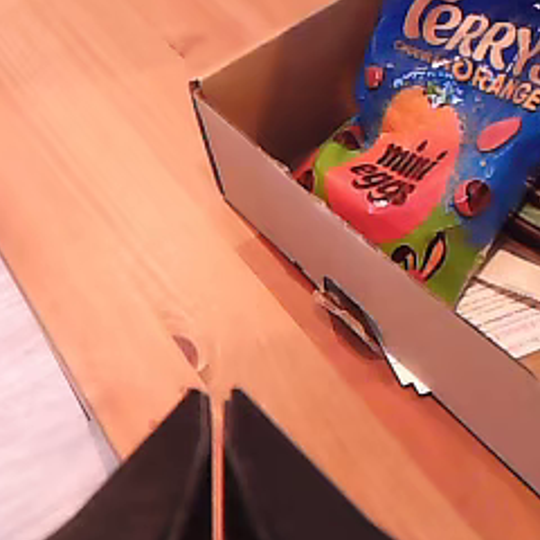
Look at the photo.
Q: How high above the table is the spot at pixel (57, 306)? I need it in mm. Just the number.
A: 0
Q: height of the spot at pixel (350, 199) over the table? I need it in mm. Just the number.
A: 31
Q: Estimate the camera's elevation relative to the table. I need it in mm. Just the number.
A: 318
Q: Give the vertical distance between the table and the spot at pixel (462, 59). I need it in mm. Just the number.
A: 65
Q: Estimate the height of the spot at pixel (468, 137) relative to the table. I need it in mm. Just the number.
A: 55
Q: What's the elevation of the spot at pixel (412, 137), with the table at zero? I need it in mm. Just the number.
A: 45
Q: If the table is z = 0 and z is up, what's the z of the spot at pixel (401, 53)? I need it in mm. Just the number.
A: 58
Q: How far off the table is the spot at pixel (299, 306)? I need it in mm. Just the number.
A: 0
